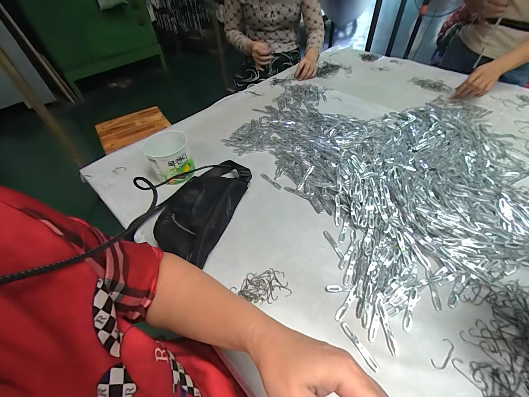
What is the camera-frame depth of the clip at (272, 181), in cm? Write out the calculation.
Edges: (260, 174), (281, 189)
Real size across the view ≈ 5.9 cm
Apparent size = √((281 − 260)² + (189 − 174)²) = 26 px
Focal length ≈ 250 px
Depth = focal length × real size ÷ apparent size = 250 × 5.9 ÷ 26 = 56.7 cm
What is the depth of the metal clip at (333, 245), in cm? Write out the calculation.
Edges: (324, 231), (343, 259)
Real size across the view ≈ 6.3 cm
Apparent size = √((343 − 324)² + (259 − 231)²) = 34 px
Depth = focal length × real size ÷ apparent size = 250 × 6.3 ÷ 34 = 46.3 cm
